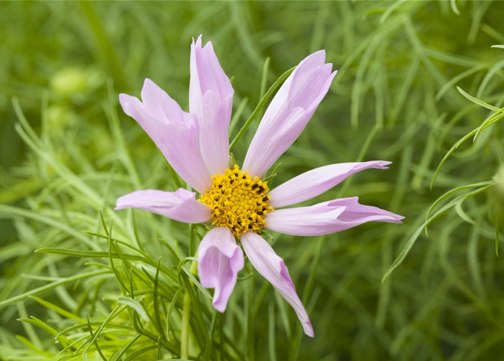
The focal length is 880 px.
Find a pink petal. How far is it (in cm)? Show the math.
Position in the image: (210, 105)
Endpoints: (200, 35), (219, 172)
Size in the image = sqrt((219 - 200)^2 + (172 - 35)^2) = 138 px
Actual size: about 3.1 cm
Depth = focal length * actual size / size in the image = 880 * 3.1 / 138 = 19.8 cm
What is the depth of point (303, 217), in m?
0.194
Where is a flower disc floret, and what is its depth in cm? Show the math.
Position in the image: (237, 201)
Endpoints: (211, 178), (265, 226)
Size in the image = sqrt((265 - 211)^2 + (226 - 178)^2) = 72 px
Actual size: about 1.6 cm
Depth = focal length * actual size / size in the image = 880 * 1.6 / 72 = 19.6 cm
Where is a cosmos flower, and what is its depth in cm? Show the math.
Position in the image: (244, 184)
Endpoints: (192, 42), (312, 335)
Size in the image = sqrt((312 - 192)^2 + (335 - 42)^2) = 317 px
Actual size: about 7.0 cm
Depth = focal length * actual size / size in the image = 880 * 7.0 / 317 = 19.4 cm
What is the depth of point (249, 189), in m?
0.201
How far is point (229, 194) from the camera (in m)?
0.198
